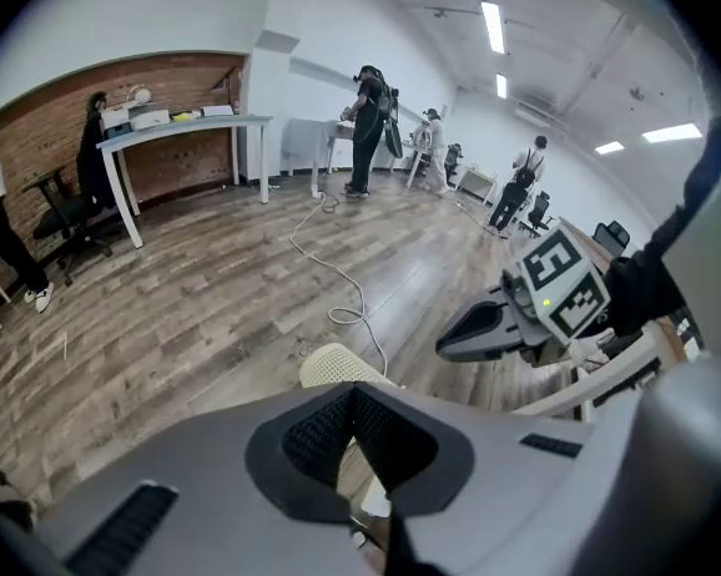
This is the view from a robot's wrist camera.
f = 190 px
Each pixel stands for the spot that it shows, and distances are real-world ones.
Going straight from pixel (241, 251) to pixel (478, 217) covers 400 centimetres.
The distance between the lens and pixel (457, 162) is 445 centimetres.
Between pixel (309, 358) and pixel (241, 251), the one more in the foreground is pixel (309, 358).
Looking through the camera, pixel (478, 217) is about 329 centimetres away.
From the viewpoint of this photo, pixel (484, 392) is 74 centimetres away.
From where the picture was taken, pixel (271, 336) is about 71 centimetres away.
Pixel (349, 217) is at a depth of 166 centimetres.
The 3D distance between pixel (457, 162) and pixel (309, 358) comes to 616 centimetres.
